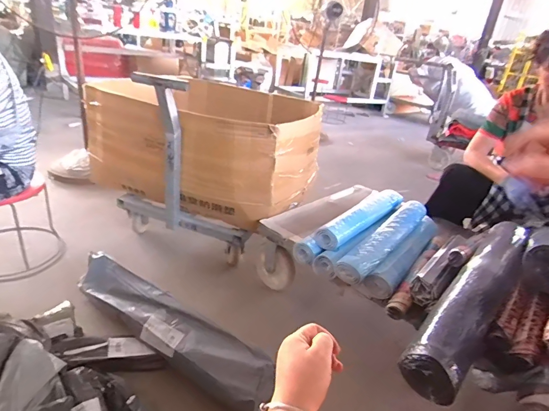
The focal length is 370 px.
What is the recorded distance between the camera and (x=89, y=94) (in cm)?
159.9

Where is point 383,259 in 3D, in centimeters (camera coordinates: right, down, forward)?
(32.0, 16.0, 108.3)

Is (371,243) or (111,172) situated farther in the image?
(111,172)

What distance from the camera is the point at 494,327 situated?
0.841 m

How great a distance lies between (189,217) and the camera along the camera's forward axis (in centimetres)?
157.8

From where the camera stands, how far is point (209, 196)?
1467 mm

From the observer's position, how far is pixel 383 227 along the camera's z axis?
119.6 cm

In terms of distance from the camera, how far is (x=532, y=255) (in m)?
0.857

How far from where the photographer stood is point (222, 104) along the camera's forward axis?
7.542 ft

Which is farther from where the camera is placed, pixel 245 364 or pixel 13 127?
pixel 13 127

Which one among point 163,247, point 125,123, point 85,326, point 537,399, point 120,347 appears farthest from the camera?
point 163,247

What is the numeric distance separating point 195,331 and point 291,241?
1.494 feet

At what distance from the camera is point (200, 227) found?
1.542m

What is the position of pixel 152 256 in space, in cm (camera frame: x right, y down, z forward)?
(-56.1, 23.2, 169.3)

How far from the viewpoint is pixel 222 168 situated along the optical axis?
1.389 m

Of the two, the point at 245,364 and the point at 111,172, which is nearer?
the point at 245,364

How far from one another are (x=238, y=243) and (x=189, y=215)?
248mm

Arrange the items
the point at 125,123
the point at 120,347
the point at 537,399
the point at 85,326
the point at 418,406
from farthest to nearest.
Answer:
1. the point at 125,123
2. the point at 85,326
3. the point at 120,347
4. the point at 418,406
5. the point at 537,399

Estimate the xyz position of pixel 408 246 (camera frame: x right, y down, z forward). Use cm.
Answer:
(42.5, 12.9, 117.1)

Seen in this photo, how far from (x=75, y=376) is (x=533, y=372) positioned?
108.8cm

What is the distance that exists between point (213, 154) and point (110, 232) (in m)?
0.849

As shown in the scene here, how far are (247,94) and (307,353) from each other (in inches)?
77.47

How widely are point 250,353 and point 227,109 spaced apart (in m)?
1.660
